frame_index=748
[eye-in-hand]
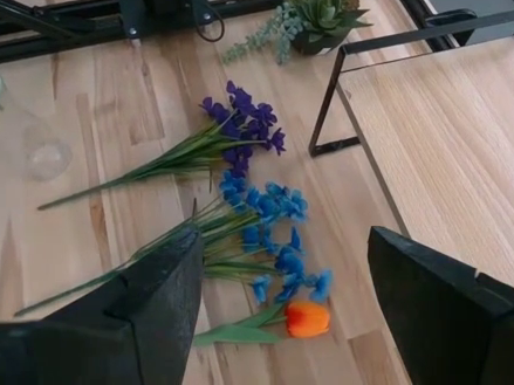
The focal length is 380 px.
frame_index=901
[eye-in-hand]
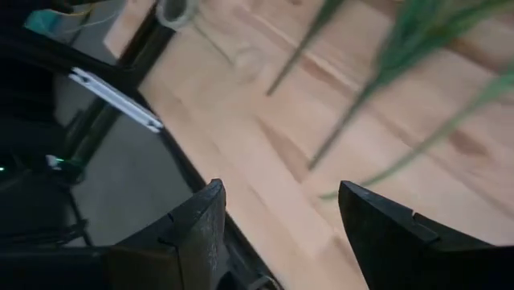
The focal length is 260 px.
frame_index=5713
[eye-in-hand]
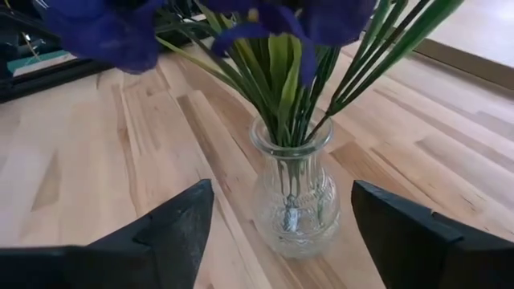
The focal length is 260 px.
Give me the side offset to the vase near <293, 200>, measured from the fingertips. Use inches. 0.4 inches right.
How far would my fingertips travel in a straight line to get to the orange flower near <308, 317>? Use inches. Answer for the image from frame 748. About 11.4 inches.
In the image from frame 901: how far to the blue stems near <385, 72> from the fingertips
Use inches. About 9.0 inches.
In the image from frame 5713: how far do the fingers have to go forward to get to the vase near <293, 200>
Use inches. About 2.3 inches.
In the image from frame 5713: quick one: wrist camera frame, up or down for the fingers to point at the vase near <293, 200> Down.
